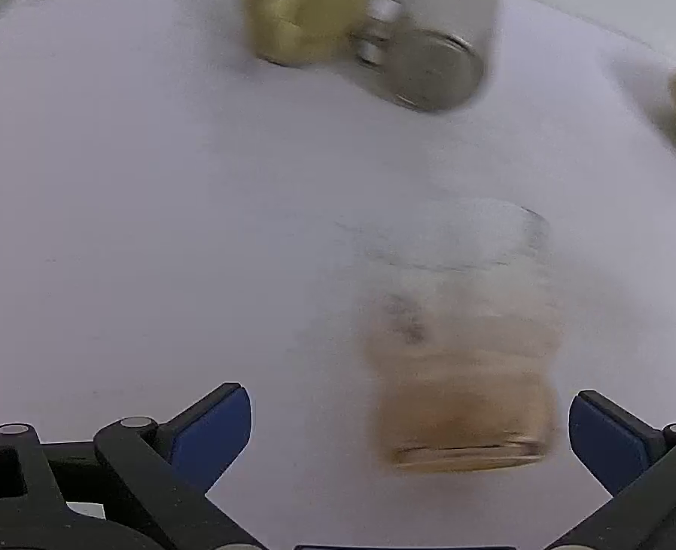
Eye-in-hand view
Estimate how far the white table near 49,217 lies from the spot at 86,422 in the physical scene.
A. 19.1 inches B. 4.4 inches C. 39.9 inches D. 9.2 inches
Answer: B
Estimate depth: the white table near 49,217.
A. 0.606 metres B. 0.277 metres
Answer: B
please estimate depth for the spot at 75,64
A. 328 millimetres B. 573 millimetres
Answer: A
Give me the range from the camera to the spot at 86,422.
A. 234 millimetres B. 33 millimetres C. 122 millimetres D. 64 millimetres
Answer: A
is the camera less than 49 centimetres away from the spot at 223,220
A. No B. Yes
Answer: B
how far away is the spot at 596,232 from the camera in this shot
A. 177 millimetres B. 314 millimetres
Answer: B
